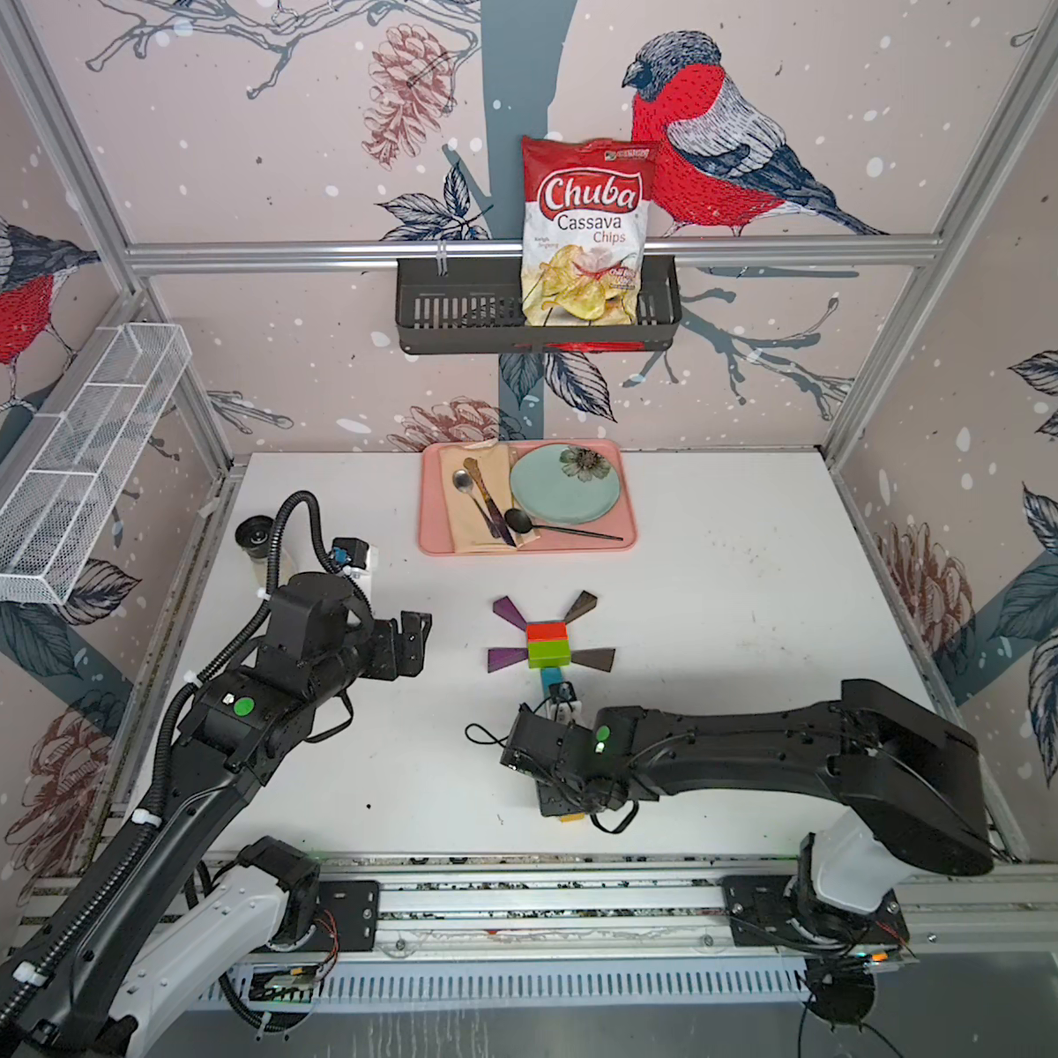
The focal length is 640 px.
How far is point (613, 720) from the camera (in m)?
0.617
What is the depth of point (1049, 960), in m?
0.728
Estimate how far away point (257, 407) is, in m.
1.191
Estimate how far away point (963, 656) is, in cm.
94.5
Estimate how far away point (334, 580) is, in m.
0.587
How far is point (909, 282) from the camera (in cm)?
99.1
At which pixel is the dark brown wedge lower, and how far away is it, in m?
(585, 601), 0.992 m
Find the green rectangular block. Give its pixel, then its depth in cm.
(545, 652), 94.4 cm
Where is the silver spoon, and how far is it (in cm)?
(463, 480), 116.5 cm
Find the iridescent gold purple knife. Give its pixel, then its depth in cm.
(470, 461), 121.0 cm
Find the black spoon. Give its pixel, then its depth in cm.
(516, 519), 111.5 cm
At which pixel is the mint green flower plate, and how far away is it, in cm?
(562, 483), 117.7 cm
